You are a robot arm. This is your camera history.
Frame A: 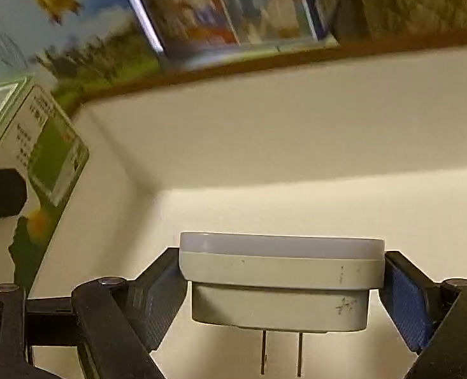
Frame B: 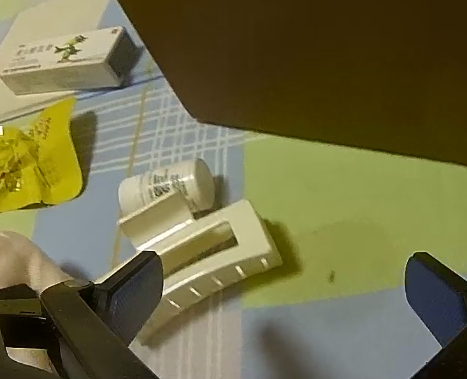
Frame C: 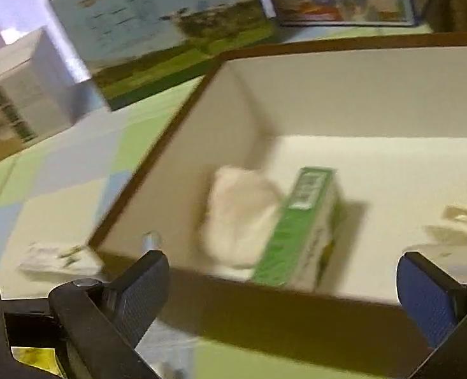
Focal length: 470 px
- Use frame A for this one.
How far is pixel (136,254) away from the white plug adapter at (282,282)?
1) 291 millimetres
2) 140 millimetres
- 1) 291 millimetres
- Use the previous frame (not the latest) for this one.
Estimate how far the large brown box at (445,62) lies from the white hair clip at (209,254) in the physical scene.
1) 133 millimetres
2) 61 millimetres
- 1) 133 millimetres
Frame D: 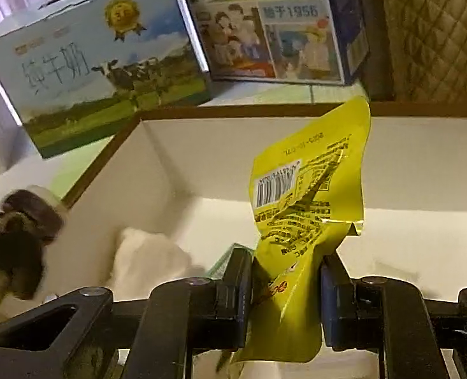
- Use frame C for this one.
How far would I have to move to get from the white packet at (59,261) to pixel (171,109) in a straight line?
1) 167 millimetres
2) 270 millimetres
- 2) 270 millimetres
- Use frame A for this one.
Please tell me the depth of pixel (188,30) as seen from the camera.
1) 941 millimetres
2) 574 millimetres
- 2) 574 millimetres
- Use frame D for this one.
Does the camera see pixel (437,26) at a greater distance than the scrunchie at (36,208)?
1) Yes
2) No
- 1) Yes
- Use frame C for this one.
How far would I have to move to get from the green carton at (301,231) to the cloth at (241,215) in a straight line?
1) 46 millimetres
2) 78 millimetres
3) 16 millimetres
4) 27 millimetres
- 2) 78 millimetres
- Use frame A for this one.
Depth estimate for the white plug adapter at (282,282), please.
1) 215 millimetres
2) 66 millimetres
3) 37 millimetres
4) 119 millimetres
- 4) 119 millimetres
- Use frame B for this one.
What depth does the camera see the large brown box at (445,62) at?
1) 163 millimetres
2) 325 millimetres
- 1) 163 millimetres
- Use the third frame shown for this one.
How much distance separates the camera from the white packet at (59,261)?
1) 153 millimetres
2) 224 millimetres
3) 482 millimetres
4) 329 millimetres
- 3) 482 millimetres
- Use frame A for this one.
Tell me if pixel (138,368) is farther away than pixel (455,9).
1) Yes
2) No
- 2) No
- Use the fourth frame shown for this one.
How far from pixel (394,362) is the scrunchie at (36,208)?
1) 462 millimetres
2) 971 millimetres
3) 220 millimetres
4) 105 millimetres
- 3) 220 millimetres
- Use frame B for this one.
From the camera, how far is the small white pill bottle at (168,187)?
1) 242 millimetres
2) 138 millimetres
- 1) 242 millimetres
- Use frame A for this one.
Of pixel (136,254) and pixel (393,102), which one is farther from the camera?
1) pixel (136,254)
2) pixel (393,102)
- 1) pixel (136,254)
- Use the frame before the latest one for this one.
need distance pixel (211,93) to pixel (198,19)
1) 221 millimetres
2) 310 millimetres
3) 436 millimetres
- 1) 221 millimetres
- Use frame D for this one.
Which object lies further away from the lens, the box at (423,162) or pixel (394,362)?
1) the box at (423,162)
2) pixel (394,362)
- 1) the box at (423,162)
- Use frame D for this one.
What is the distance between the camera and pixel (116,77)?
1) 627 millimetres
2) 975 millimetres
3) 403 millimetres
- 1) 627 millimetres
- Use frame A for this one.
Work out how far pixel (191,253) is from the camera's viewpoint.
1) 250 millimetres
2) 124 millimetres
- 2) 124 millimetres
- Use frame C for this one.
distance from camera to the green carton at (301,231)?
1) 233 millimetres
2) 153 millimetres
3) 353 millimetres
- 3) 353 millimetres
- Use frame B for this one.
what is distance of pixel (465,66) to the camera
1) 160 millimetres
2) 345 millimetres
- 1) 160 millimetres
